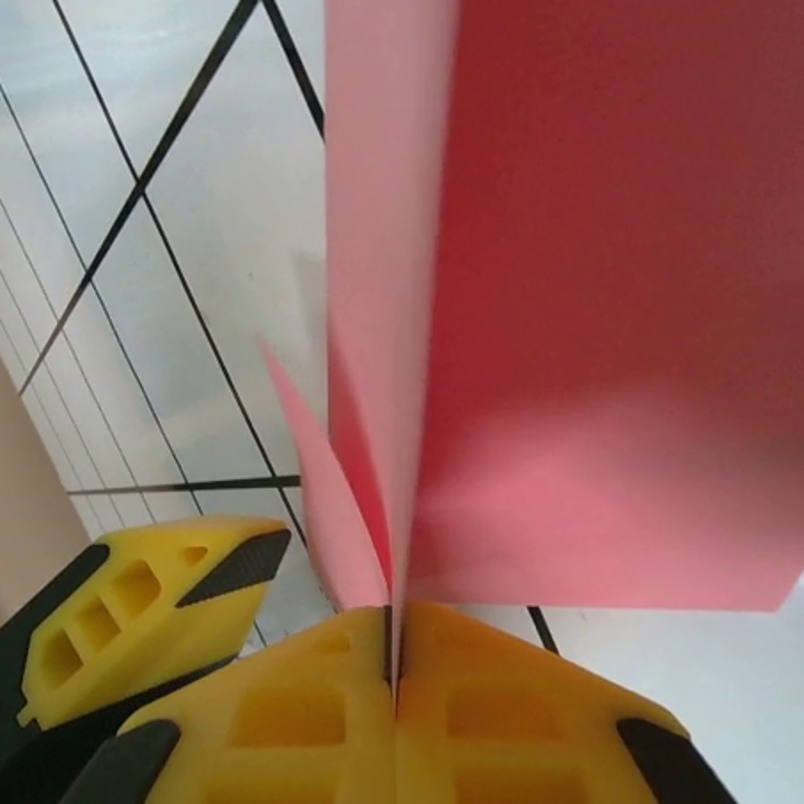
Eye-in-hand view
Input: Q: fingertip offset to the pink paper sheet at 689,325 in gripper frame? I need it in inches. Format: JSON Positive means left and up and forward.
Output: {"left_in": -1.3, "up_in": 1.7, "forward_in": 0.3}
